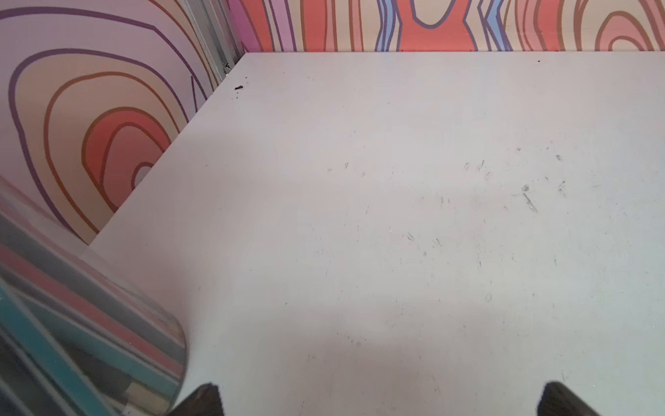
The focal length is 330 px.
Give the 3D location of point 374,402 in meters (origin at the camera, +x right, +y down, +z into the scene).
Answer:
(0.021, 0.088, 0.155)

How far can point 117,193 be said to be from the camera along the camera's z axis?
0.353m

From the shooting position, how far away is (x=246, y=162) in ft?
0.963

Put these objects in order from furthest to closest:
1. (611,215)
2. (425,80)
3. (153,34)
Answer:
(153,34)
(425,80)
(611,215)

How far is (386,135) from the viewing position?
11.18 inches

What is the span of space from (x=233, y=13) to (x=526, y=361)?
478 millimetres

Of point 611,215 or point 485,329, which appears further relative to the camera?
point 611,215

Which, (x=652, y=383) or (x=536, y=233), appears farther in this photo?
(x=536, y=233)

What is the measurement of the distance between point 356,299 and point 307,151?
0.140 meters

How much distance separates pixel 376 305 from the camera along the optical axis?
0.185 metres

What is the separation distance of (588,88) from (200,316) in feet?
1.182

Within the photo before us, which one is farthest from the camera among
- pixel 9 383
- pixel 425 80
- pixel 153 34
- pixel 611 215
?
pixel 153 34

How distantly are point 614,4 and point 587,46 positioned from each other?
0.042 meters

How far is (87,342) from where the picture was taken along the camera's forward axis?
14.5 centimetres

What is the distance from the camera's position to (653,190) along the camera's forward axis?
19.5 cm

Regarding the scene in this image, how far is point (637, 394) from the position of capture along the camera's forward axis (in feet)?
0.427

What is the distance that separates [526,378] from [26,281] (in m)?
0.206

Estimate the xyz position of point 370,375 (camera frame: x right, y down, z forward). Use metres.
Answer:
(0.020, 0.079, 0.163)

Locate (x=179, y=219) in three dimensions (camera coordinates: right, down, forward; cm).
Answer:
(-11.1, 0.9, 26.3)

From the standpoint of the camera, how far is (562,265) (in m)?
0.176

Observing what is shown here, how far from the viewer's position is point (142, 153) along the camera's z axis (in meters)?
0.377

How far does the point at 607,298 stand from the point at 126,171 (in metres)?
0.414

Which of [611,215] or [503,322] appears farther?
[611,215]
